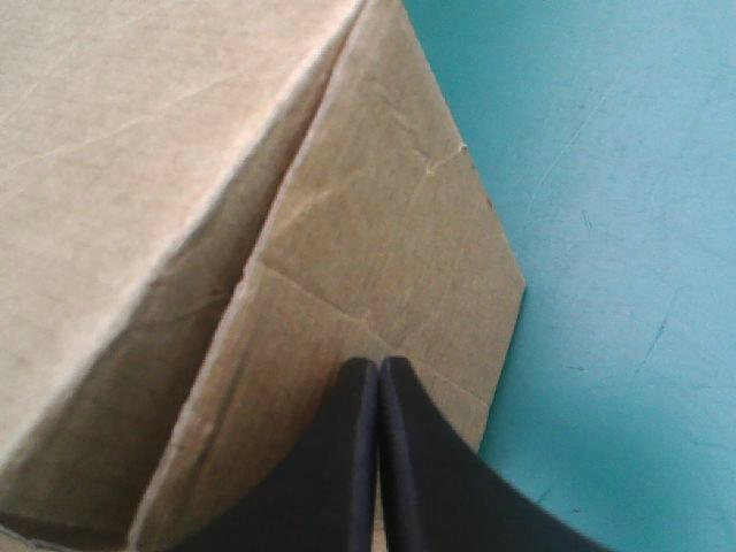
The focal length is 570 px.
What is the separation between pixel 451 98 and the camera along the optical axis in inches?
11.94

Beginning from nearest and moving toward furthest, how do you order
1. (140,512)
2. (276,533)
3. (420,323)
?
(276,533) → (140,512) → (420,323)

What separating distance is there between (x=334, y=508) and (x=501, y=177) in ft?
0.772

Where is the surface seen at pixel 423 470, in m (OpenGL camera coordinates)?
(0.008, -0.030, -0.077)

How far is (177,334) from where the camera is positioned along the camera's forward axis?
0.085 meters

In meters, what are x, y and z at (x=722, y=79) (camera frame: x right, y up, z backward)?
(0.159, 0.076, -0.256)

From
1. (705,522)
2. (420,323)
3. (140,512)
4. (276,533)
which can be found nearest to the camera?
(276,533)

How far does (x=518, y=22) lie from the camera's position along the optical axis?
30.0 cm

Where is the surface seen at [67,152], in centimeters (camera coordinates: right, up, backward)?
(-5.3, 1.7, -10.1)

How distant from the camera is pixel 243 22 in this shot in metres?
0.103

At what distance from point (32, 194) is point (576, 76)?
25.5 cm

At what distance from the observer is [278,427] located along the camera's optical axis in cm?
10.6

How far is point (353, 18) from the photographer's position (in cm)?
9.7

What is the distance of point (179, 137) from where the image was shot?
0.093 m

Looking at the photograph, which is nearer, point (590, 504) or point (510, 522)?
point (510, 522)

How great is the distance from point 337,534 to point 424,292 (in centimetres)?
9.3

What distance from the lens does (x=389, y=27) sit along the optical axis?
4.14 inches

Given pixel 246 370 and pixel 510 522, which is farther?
pixel 246 370

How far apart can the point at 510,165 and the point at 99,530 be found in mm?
242

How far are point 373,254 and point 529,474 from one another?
6.61 inches

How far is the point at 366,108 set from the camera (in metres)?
0.106

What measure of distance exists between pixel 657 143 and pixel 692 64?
1.60 inches
